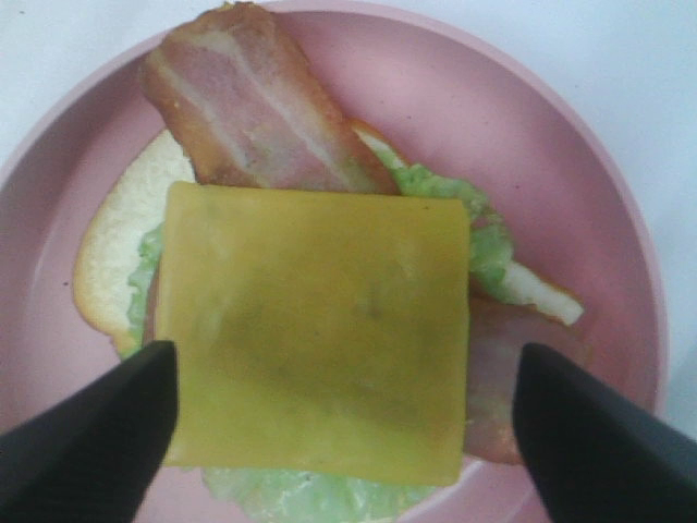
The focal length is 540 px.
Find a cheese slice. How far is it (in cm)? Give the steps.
Position in the image: (313, 307)
Opposite edges: (156, 324), (466, 344)
Size in pixels = √((466 − 156)² + (344 − 324)²) = 311 px
Physical size ≈ 8.4 cm
Distance = focal length × physical size ÷ size in pixels = 540 × 8.4 ÷ 311 = 14.6 cm
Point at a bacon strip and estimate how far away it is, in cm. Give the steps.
Position in the image: (231, 84)
Opposite edges: (196, 175), (320, 85)
Size in pixels = √((320 − 196)² + (175 − 85)²) = 153 px
Physical size ≈ 4.3 cm
Distance = focal length × physical size ÷ size in pixels = 540 × 4.3 ÷ 153 = 15.2 cm
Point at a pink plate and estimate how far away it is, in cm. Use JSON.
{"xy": [455, 104], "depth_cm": 17.5}
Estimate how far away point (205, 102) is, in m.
0.15
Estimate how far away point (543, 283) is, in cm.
16.6
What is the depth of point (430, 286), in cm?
14.8
